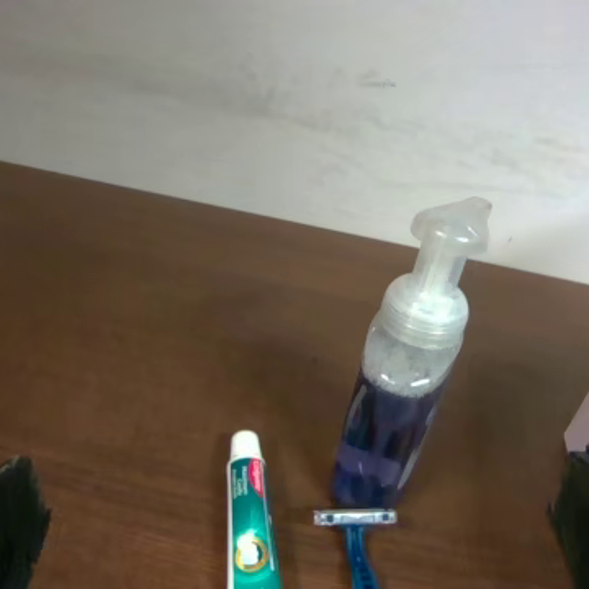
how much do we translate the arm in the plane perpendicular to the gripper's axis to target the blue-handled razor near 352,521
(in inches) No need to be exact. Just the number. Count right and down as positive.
1, 6
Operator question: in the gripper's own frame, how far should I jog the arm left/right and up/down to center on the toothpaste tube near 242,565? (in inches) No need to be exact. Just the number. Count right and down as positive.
-1, 6
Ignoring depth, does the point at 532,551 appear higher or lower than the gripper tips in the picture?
lower
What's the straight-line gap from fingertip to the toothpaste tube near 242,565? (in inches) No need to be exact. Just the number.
7
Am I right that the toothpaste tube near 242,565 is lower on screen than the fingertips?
yes
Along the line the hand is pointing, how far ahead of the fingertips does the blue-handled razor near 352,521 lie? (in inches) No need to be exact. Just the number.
5
